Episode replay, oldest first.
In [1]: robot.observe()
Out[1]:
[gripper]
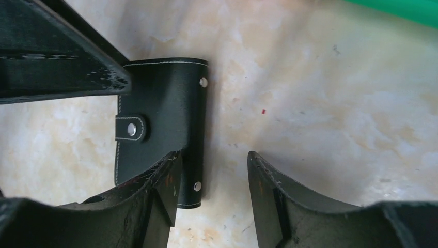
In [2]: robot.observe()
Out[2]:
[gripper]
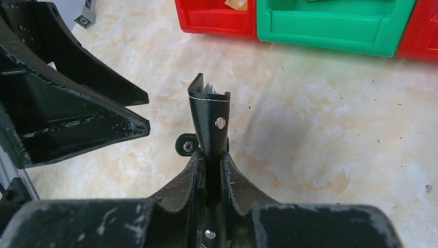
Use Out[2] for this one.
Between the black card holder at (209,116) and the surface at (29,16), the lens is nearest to the black card holder at (209,116).
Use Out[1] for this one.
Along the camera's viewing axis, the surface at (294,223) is 6 centimetres out.
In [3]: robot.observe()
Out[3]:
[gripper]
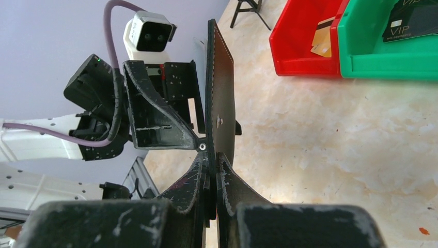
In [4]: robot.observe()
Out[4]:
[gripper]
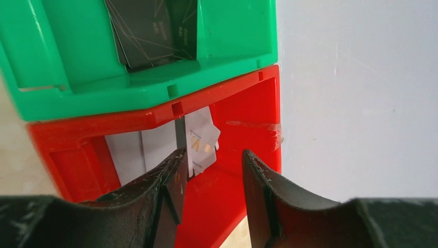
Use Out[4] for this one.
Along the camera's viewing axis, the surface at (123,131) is 11 centimetres out.
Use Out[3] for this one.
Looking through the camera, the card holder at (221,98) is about 14 centimetres away.
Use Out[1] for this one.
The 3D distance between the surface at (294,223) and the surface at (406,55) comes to 11 centimetres.
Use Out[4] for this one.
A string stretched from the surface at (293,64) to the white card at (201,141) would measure 21 centimetres.
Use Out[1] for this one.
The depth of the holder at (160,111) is 16 centimetres.
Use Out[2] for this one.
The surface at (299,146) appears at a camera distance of 21 centimetres.
